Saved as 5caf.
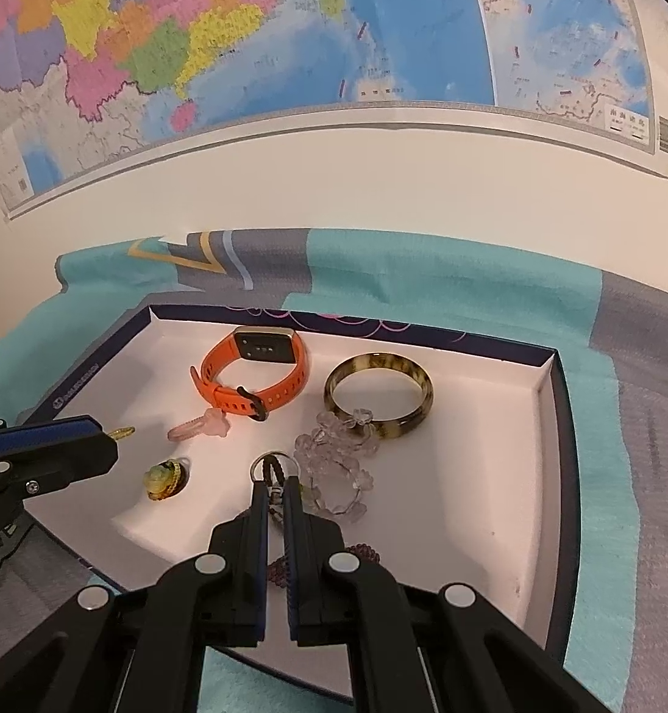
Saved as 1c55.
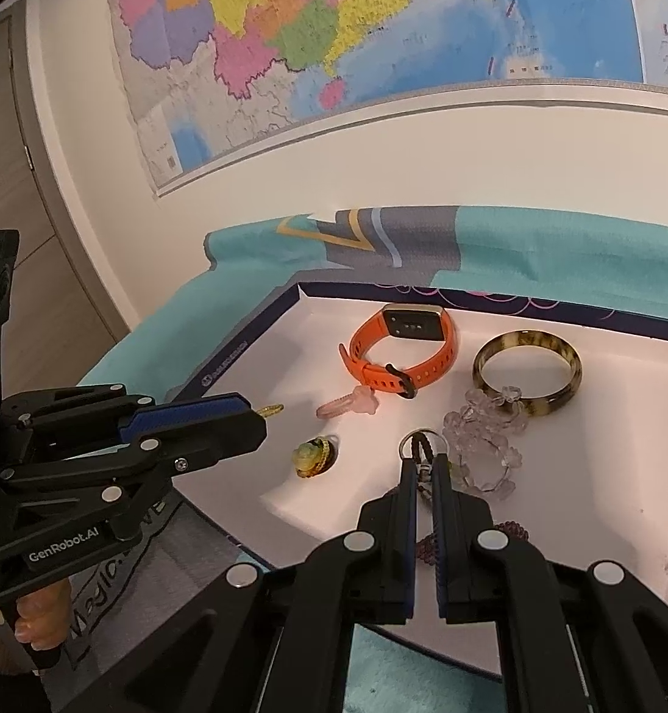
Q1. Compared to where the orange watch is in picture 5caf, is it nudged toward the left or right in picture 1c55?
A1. right

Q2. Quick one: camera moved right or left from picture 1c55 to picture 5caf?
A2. right

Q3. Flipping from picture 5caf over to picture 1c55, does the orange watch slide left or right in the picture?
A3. right

